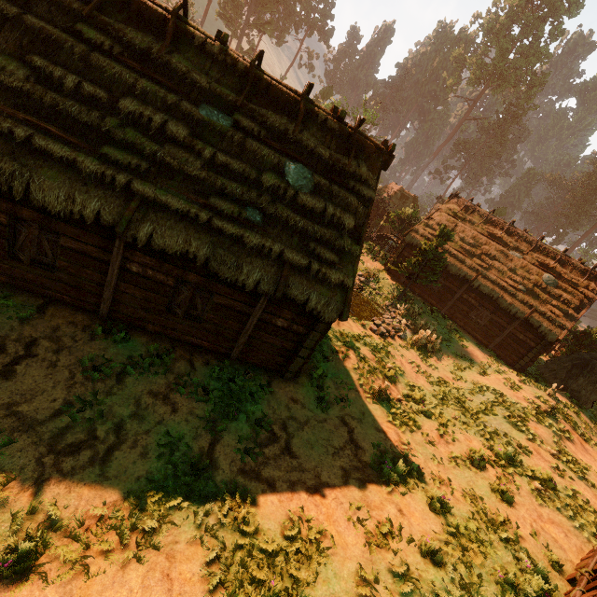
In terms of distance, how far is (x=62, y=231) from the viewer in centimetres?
741

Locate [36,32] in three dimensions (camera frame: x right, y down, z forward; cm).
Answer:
(-608, -619, 693)

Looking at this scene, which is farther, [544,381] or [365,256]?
[365,256]

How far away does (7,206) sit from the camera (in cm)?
702

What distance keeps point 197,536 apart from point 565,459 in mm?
13482

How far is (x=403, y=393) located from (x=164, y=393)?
31.0 feet

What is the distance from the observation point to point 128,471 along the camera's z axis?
5.98 meters

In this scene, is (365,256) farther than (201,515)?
Yes

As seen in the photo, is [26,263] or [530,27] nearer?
[26,263]

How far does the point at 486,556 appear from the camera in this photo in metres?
6.50

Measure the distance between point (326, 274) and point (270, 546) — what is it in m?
6.26

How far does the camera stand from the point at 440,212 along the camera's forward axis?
25.2 meters

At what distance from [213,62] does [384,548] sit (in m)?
12.8

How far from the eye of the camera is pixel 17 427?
224 inches

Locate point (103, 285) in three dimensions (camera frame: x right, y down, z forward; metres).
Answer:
(-5.44, -0.35, 8.31)

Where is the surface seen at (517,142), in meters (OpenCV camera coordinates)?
(48.59, -34.71, 66.31)

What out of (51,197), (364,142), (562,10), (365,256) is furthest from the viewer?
(562,10)

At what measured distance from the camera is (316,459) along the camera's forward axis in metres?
8.03

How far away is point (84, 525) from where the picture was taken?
5.06 metres

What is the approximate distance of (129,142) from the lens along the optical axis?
7.29m

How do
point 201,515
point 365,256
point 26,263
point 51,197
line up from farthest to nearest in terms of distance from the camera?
point 365,256 > point 26,263 > point 51,197 > point 201,515

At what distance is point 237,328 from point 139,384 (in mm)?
3042

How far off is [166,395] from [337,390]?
19.5ft
